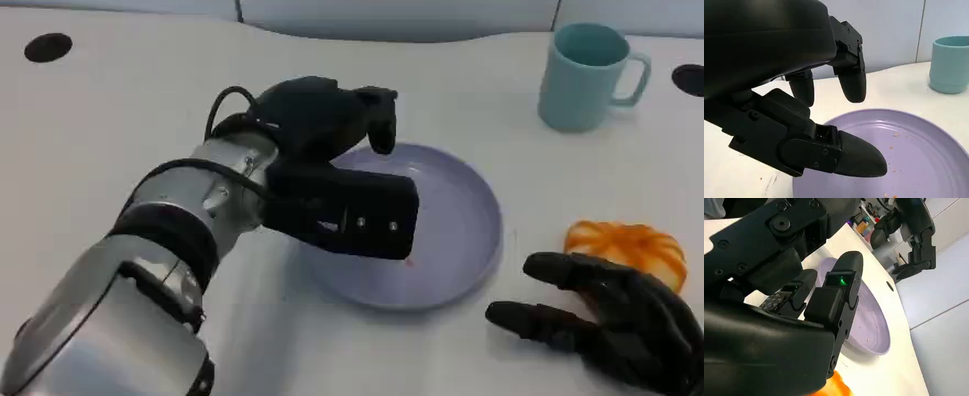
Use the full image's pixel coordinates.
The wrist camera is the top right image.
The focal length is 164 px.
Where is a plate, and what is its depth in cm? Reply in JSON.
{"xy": [919, 156], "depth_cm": 20.7}
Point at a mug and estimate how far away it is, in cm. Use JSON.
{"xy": [950, 64], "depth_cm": 28.5}
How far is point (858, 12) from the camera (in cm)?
37.8
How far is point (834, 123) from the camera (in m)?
0.259
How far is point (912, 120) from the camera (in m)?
0.240
